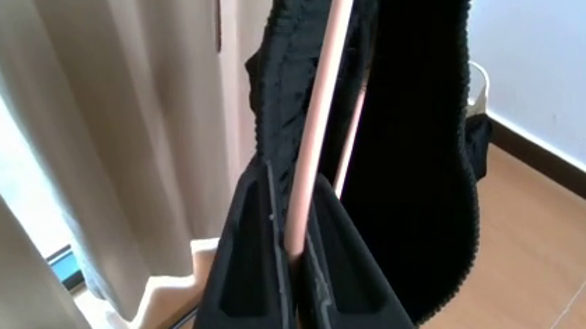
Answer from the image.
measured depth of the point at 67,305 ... 927 millimeters
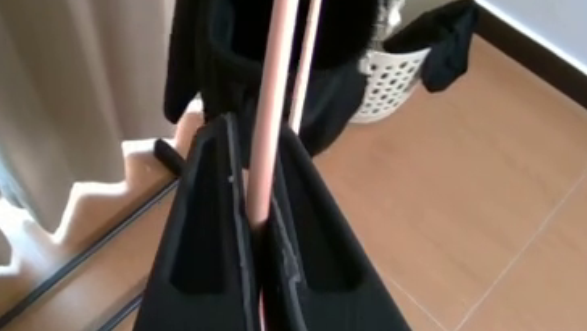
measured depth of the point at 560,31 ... 1607 millimeters
